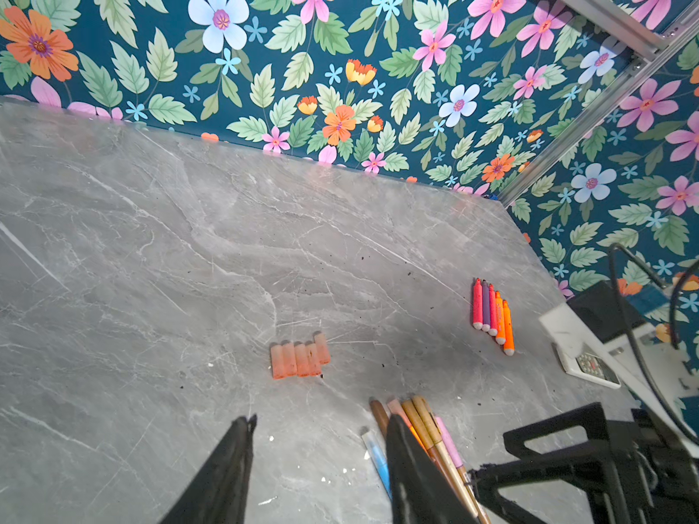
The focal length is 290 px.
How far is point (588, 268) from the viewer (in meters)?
0.78

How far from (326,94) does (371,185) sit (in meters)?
0.20

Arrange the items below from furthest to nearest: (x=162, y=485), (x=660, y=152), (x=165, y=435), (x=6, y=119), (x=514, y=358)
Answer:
1. (x=660, y=152)
2. (x=514, y=358)
3. (x=6, y=119)
4. (x=165, y=435)
5. (x=162, y=485)

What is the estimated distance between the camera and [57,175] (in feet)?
1.20

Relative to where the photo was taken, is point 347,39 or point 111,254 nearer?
point 111,254

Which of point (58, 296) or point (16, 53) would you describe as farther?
point (16, 53)

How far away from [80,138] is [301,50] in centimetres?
37.3

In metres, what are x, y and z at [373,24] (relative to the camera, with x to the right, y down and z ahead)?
(0.037, -0.373, 0.499)

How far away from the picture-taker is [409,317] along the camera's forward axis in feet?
1.65

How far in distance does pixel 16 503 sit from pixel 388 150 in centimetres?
74.2

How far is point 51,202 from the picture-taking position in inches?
13.58

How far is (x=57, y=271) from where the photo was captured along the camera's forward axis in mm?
306

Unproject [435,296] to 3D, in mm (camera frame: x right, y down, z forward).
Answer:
(156, 60, 560)

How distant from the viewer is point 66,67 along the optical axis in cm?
40.7

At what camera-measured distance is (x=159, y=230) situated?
0.39 metres

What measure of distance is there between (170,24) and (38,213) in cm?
31.0

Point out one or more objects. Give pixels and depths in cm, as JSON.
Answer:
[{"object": "white remote control", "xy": [589, 365], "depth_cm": 62.3}]

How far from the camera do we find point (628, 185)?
721 millimetres
